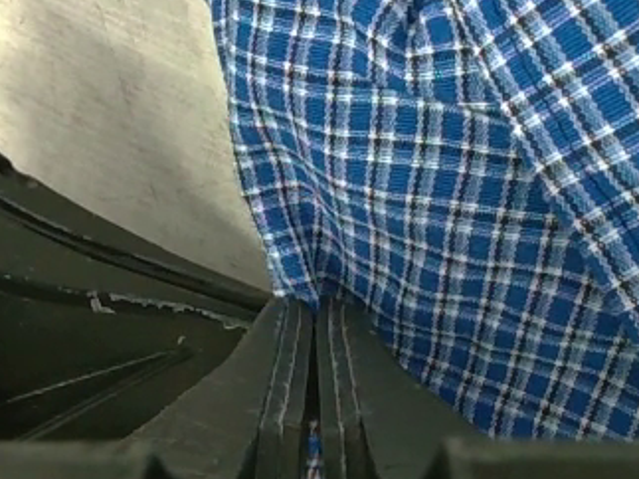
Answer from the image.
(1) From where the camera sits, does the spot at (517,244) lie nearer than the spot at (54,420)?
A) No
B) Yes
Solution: B) Yes
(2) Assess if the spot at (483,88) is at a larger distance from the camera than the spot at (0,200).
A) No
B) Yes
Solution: A) No
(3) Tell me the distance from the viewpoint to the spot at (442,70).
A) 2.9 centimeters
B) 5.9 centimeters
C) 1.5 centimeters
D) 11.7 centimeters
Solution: D) 11.7 centimeters
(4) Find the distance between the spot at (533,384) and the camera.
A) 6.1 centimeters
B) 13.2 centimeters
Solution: B) 13.2 centimeters
